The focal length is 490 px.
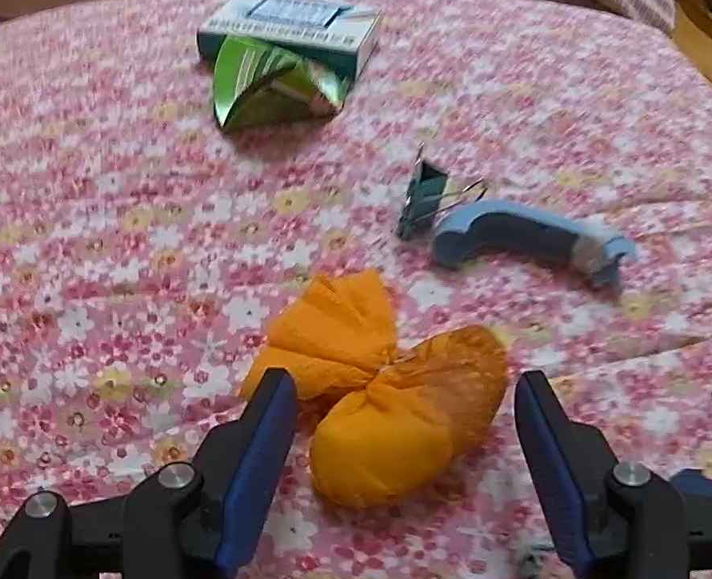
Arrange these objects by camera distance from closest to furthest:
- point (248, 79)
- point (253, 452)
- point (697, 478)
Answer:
1. point (253, 452)
2. point (697, 478)
3. point (248, 79)

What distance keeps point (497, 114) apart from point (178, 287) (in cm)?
16.5

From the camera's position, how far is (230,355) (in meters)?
0.149

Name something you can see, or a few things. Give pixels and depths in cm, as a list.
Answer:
- green packet [264, 85]: 18.3 cm
- orange wrapper [392, 412]: 11.7 cm
- flowered bedspread [42, 237]: 16.9 cm
- clip [422, 196]: 16.7 cm
- box [291, 31]: 22.1 cm

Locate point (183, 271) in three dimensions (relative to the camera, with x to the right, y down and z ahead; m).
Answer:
(-0.060, -0.006, 0.164)

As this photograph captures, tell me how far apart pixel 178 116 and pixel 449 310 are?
153 mm

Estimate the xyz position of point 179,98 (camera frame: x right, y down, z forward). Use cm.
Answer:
(-8.9, -9.1, 21.8)

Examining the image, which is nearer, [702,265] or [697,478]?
[697,478]

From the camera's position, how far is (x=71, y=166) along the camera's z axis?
0.628ft

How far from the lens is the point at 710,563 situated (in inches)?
2.33

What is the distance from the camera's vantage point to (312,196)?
0.608 ft

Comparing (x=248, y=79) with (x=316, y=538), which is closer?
(x=316, y=538)

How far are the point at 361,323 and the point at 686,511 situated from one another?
0.311ft

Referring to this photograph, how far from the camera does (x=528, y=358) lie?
0.496ft

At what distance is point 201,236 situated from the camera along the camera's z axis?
0.174 meters

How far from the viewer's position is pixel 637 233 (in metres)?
0.185

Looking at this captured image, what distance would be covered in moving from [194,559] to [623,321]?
0.516 ft

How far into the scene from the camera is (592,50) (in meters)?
0.273
